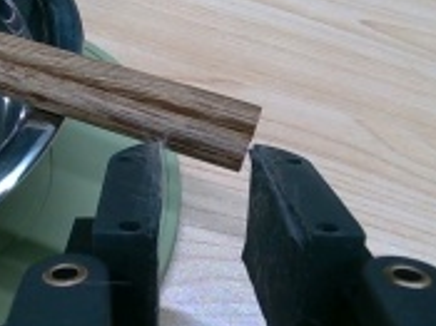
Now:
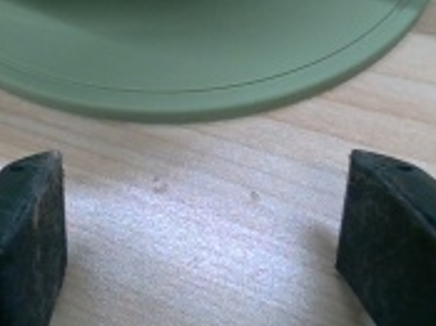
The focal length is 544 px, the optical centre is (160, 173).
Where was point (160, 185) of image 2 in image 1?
out of view
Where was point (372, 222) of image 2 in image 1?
on the gripper
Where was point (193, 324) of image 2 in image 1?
out of view
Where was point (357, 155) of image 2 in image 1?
on the gripper
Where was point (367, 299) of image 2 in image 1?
on the gripper
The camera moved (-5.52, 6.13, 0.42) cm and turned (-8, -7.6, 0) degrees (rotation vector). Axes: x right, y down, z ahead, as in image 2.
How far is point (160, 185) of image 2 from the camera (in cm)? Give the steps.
Same point in image 1: out of view, so can't triangulate
Depth by eye ≈ 11.7 cm
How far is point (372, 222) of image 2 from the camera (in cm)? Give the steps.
Same point in image 1: it moves with the camera, so can't triangulate
Depth by eye ≈ 8.3 cm
